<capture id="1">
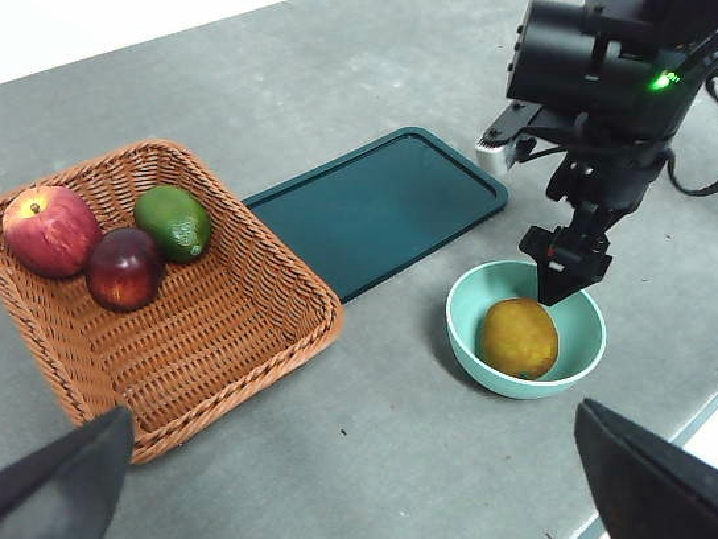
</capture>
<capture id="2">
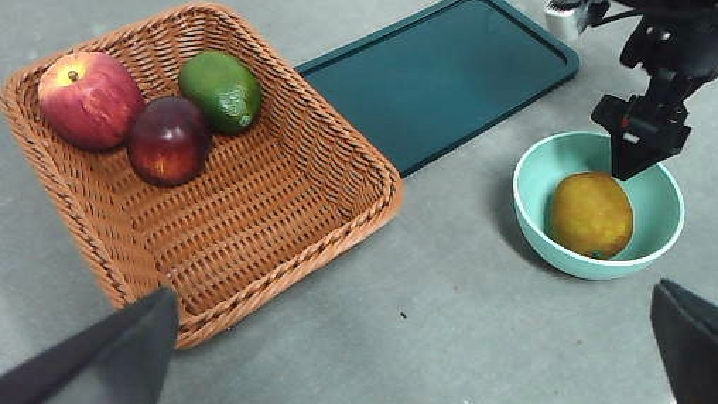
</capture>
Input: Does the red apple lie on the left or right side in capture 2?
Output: left
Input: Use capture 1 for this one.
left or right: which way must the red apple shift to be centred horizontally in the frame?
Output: right
